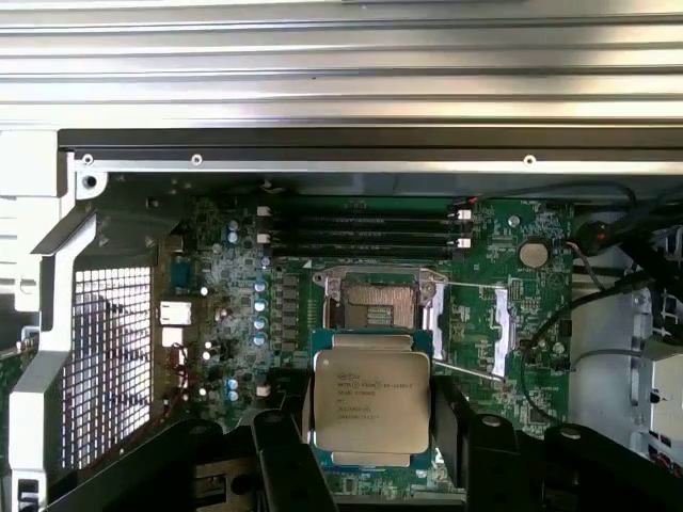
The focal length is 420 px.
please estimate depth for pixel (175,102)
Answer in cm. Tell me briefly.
Depth: 35.4cm.
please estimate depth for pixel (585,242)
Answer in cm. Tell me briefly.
Depth: 28.6cm.
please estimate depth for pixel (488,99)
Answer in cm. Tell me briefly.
Depth: 33.8cm.
